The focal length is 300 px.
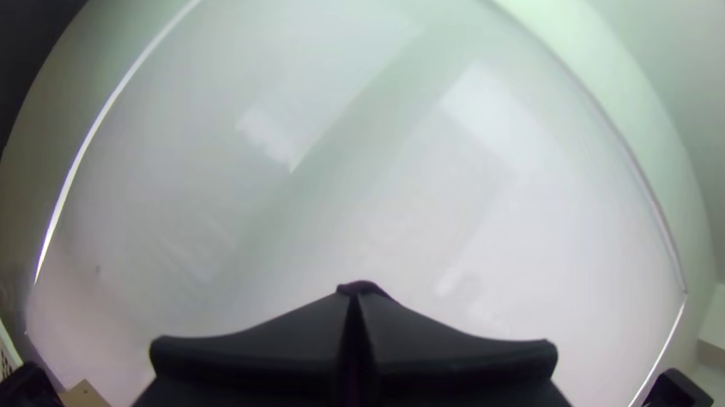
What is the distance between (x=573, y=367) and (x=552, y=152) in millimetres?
526

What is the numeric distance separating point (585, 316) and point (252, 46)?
954 mm

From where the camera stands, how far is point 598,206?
536 millimetres

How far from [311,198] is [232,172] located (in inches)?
6.03

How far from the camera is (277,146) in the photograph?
0.50 m

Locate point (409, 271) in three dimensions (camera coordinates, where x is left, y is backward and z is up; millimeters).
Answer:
(-83, -501, -117)

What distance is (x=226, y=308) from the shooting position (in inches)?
18.69

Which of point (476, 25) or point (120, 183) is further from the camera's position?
point (476, 25)

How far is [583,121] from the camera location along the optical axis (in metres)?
0.55

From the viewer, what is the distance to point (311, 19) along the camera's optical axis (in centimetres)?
52.2

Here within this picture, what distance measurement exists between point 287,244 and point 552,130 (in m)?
0.59

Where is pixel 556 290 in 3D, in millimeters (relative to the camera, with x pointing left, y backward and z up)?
(-419, -516, -179)

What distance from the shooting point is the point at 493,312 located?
1.657 ft

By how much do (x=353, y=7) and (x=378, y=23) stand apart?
0.07 meters

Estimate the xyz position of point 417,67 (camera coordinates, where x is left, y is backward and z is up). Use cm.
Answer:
(-10.8, -52.6, 26.5)

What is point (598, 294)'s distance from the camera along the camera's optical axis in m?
0.52

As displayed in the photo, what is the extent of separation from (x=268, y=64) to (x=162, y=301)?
20.20 inches

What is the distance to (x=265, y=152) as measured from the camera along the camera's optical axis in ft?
1.64

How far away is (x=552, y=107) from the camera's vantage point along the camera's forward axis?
542mm
